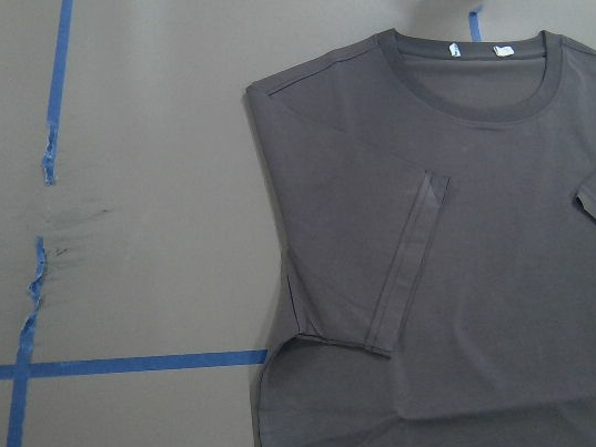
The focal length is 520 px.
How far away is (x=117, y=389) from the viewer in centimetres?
36.2

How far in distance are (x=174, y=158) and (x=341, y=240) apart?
0.156 m

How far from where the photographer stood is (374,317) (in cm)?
40.0

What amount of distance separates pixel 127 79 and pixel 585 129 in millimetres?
436

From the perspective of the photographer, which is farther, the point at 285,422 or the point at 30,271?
the point at 30,271

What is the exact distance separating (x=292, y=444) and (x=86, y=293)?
18.7 centimetres

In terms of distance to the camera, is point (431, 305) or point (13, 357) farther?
point (431, 305)

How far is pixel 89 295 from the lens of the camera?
1.269 feet

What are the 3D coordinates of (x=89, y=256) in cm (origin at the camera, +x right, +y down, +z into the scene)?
(-15.8, 2.5, 39.9)

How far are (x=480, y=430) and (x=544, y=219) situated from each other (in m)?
0.196

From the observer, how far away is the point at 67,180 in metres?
0.422

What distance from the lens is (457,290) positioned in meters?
0.417

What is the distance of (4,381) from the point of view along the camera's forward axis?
0.357 meters

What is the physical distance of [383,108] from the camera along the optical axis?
48.4 cm

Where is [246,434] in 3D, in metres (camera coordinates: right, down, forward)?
(-0.036, 0.148, 0.359)

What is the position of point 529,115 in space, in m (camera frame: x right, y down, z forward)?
(0.226, -0.105, 0.499)

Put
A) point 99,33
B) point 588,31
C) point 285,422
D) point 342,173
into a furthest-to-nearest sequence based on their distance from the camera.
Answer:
point 588,31, point 99,33, point 342,173, point 285,422

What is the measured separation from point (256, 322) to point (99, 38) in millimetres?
298

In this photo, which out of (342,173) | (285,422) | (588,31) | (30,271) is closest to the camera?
(285,422)

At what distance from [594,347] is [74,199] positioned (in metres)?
0.435

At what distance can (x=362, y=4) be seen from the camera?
0.532 metres

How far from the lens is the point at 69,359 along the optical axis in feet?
1.204

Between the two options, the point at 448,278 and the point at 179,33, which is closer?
the point at 448,278
